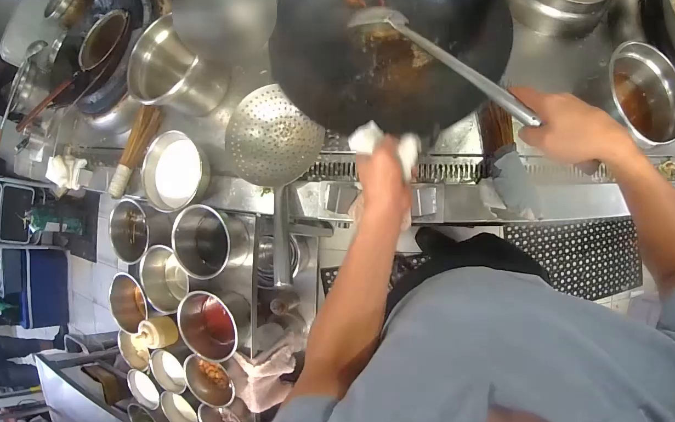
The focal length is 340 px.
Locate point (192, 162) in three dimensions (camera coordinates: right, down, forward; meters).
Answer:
(-0.323, -0.095, 0.694)

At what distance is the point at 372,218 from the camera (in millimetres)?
415

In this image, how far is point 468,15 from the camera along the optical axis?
0.503m

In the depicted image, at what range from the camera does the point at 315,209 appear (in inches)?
27.96

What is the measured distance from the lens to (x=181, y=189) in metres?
0.706

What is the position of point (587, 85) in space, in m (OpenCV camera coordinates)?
(0.589, -0.271, 0.593)

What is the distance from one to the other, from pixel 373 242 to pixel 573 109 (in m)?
0.272

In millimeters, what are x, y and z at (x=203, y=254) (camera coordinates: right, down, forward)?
(-310, 111, 739)

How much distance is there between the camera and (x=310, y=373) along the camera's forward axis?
361 mm

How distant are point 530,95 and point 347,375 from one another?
1.264 ft

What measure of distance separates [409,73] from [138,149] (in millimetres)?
737

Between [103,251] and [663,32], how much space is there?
2.766 metres

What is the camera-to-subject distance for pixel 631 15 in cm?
51.0

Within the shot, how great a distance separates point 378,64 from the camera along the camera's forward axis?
0.611m

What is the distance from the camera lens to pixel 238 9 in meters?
0.754

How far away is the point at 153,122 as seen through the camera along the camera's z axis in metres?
0.822
